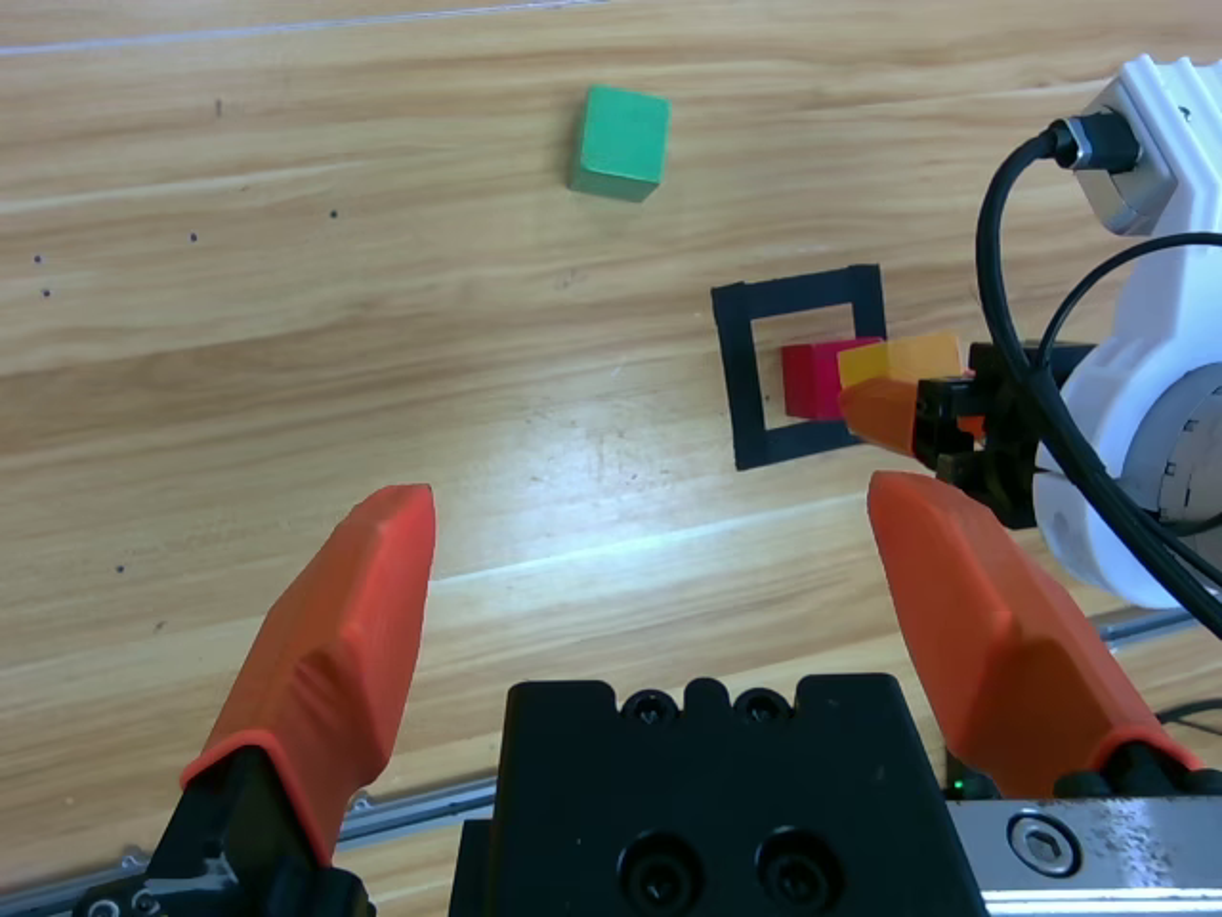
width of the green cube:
1.7 inches
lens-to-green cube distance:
14.0 inches
